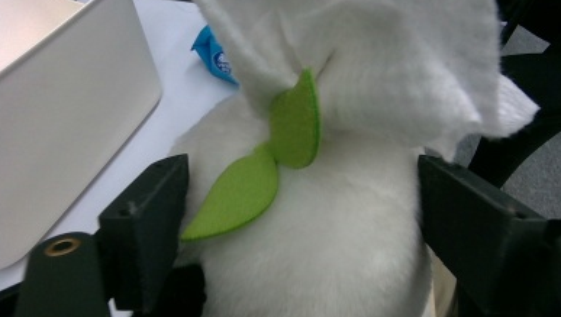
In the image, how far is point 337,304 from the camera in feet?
0.250

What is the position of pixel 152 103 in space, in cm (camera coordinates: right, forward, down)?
(-14.4, 35.0, -6.2)

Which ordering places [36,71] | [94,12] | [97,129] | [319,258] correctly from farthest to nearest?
[97,129], [94,12], [36,71], [319,258]

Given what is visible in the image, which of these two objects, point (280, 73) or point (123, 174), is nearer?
point (280, 73)

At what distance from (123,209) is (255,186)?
1.25 inches

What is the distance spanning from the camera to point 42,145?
237mm

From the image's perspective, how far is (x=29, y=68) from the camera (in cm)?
20.2

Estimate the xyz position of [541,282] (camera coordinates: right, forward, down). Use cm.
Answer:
(5.1, 6.3, 2.5)

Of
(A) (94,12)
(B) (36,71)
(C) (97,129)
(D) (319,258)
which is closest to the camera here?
(D) (319,258)

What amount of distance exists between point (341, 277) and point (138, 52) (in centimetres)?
29.7

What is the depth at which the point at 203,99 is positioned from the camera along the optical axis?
37.1cm

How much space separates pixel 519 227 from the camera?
0.210 feet

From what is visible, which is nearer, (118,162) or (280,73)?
(280,73)

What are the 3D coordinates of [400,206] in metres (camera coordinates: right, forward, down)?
(0.032, 0.085, 0.013)

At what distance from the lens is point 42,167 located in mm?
246

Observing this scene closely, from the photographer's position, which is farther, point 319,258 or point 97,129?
point 97,129

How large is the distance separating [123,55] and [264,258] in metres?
0.272

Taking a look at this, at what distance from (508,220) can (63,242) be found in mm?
91

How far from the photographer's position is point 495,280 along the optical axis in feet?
0.221

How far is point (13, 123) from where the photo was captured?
0.683ft

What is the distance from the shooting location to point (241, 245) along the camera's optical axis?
0.265 feet

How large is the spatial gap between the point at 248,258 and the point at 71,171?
0.265 m
